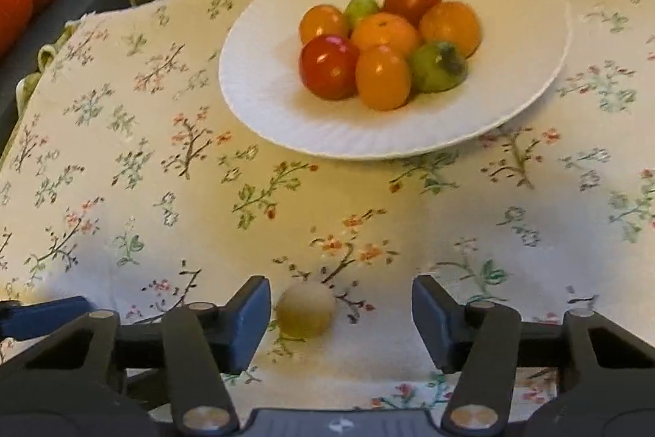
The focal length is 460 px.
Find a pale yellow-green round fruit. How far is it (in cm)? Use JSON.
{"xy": [307, 306], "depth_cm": 18.8}
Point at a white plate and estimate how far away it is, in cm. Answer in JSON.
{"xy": [520, 5], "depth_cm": 24.5}
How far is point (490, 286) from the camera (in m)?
0.19
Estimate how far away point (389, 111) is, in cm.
24.3
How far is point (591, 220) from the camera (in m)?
0.19
